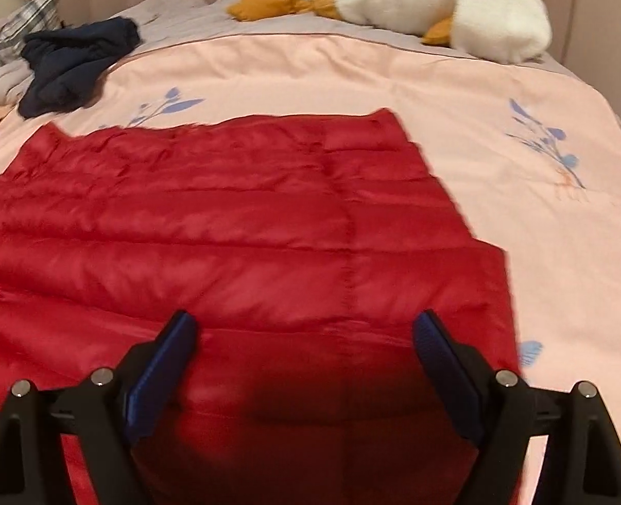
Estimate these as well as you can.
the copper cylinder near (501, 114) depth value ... copper cylinder not found
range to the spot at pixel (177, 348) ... 9.4 centimetres
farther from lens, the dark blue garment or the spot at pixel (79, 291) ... the dark blue garment
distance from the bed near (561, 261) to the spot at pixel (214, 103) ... 45.7 centimetres
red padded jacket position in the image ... (211, 230)
